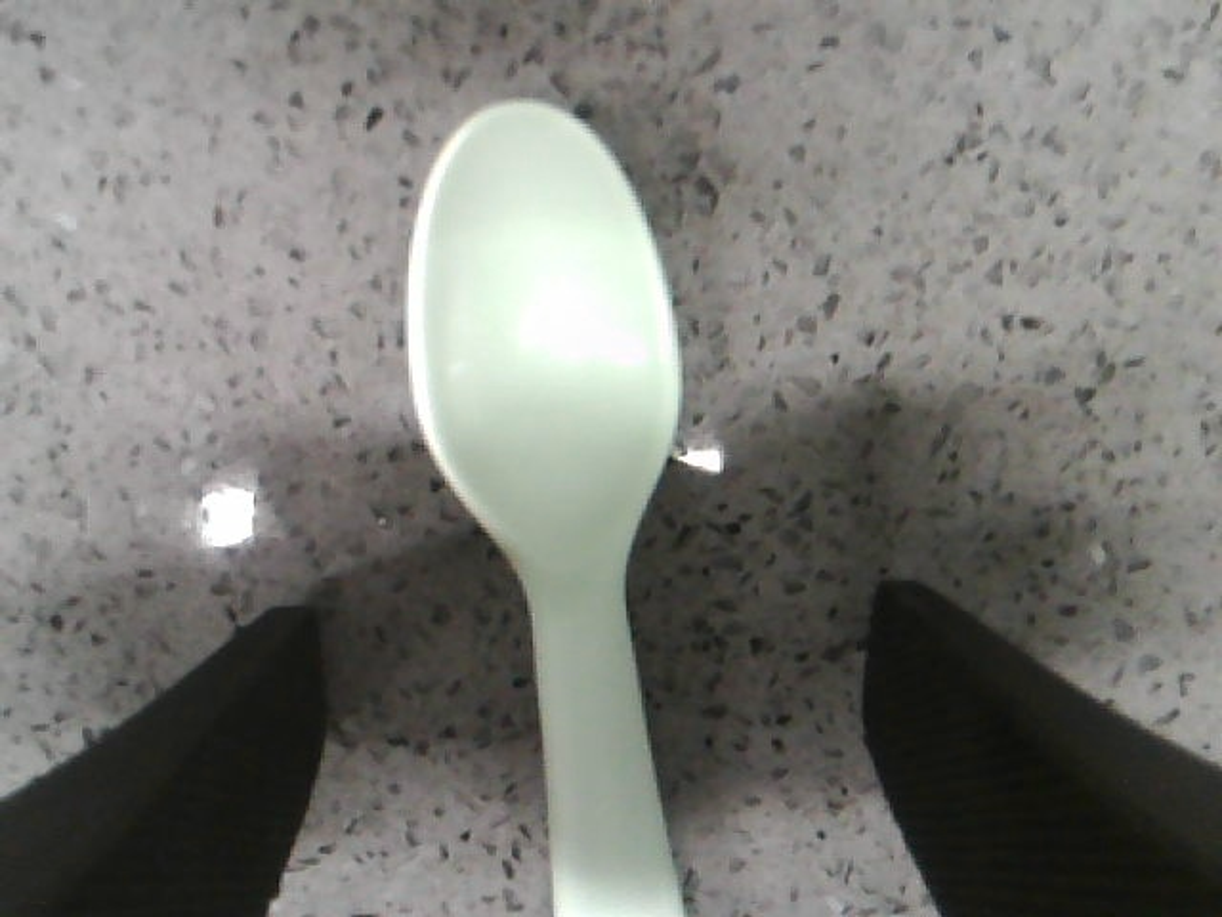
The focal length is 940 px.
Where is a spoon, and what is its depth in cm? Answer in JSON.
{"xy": [541, 323], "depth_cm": 11.1}
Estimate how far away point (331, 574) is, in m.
0.12
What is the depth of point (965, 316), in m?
0.12
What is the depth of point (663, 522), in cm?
12.5
